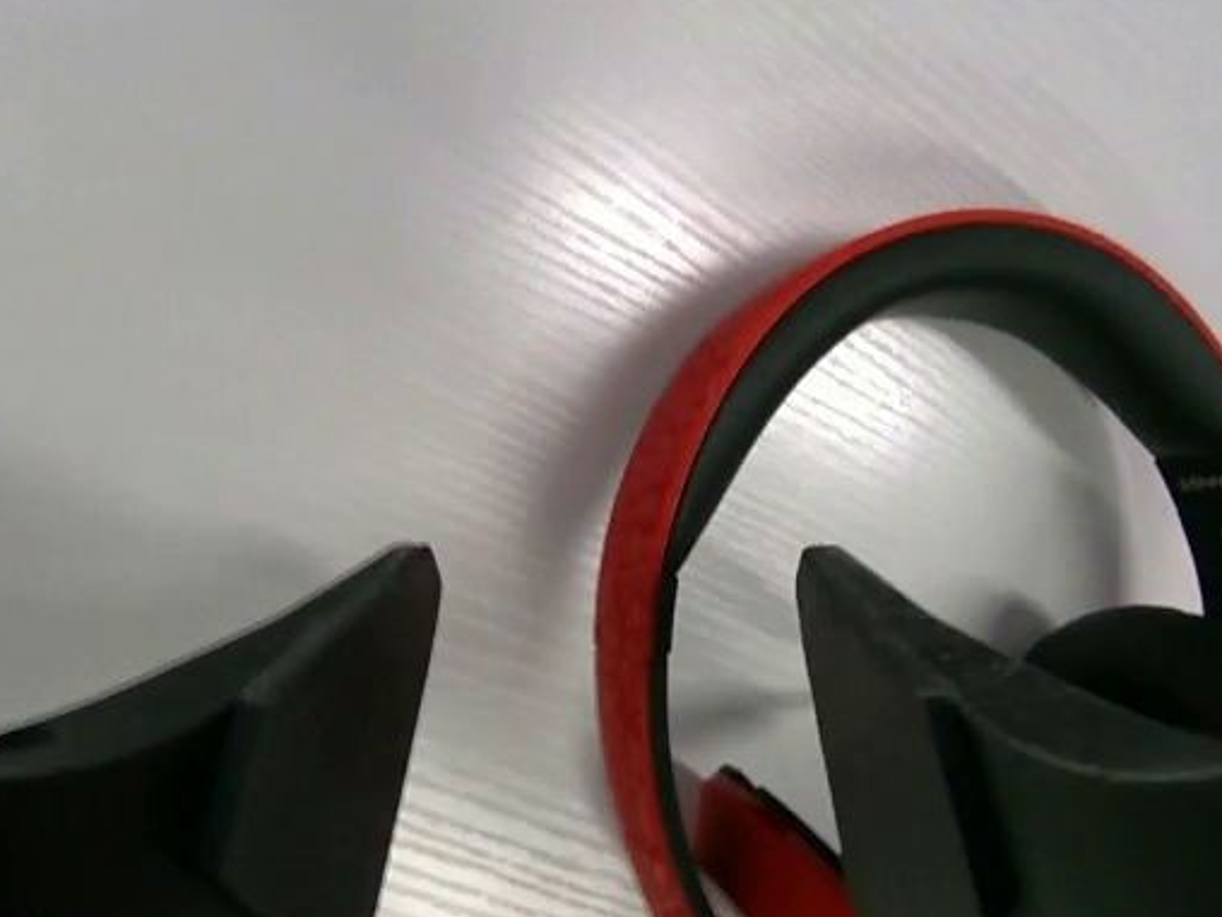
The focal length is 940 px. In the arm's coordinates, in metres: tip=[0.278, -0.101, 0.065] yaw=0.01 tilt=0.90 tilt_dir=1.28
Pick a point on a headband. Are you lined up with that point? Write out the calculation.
Headband: pixel (932, 265)
Where the gripper would land if lowered straight down: (530, 524)
Error right in the image ≈ 0.075 m
Error up in the image ≈ 0.052 m
Image right, in the arm's axes = (cos(yaw), sin(yaw)) = (cos(0.01), sin(0.01)) = (1.000, 0.010)
Image up, in the arm's axes = (-sin(yaw), cos(yaw)) = (-0.010, 1.000)
Move = error right · image right + error up · image up = 0.075 · (1.000, 0.010) + 0.052 · (-0.010, 1.000) = (0.074, 0.053) m
New position = tip + move = (0.278, -0.101) + (0.074, 0.053) = (0.352, -0.048) m
Distance to move = √(0.074² + 0.053²) = 0.091 m
Lined up (within 0.02 m)? 0.091 ≥ 0.02, so no
